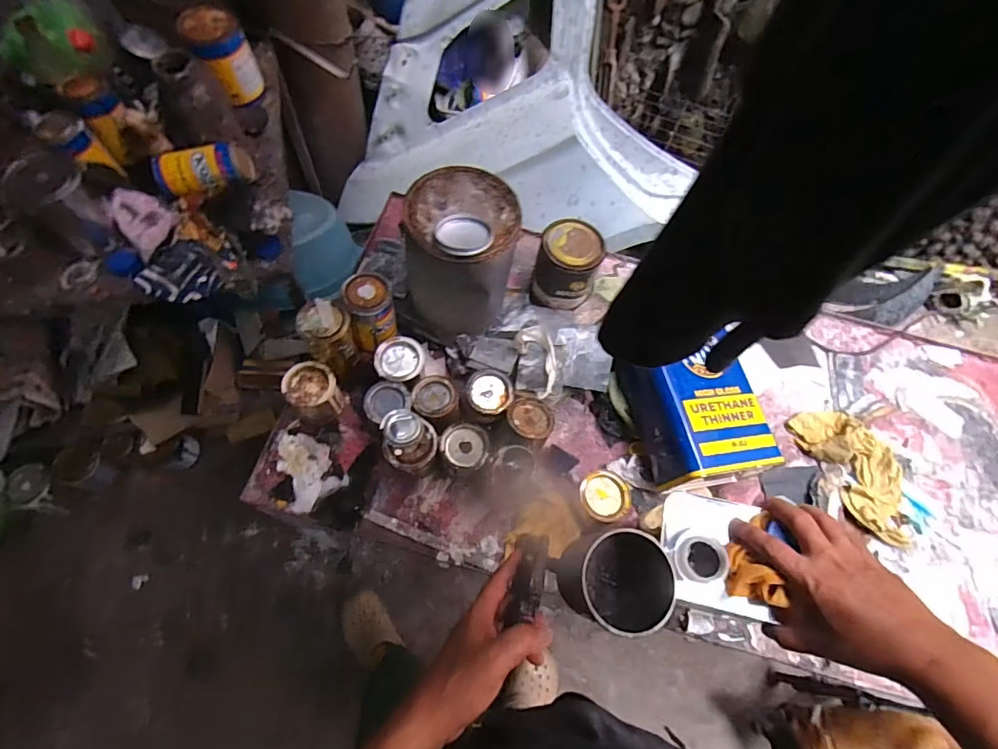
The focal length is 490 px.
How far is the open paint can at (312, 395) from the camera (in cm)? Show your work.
Edges: (281, 392), (342, 393)
Real size ≈ 9.2 cm
Size in the image = √((342 - 281)² + (393 - 392)²) = 61 px
Depth = focal length × real size / size in the image = 490 × 9.2 / 61 = 73.9 cm
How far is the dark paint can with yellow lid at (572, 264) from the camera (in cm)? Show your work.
Edges: (579, 220), (556, 309)
Real size ≈ 15.6 cm
Size in the image = √((579 - 556)² + (309 - 220)²) = 92 px
Depth = focal length × real size / size in the image = 490 × 15.6 / 92 = 83.1 cm
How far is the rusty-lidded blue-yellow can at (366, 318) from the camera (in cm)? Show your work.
Edges: (351, 276), (373, 352)
Real size ≈ 12.3 cm
Size in the image = √((373 - 351)² + (352 - 276)²) = 79 px
Depth = focal length × real size / size in the image = 490 × 12.3 / 79 = 76.3 cm
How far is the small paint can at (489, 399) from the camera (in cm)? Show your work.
Edges: (488, 368), (488, 422)
Real size ≈ 8.4 cm
Size in the image = 422 - 368 = 54 px
Depth = focal length × real size / size in the image = 490 × 8.4 / 54 = 76.2 cm
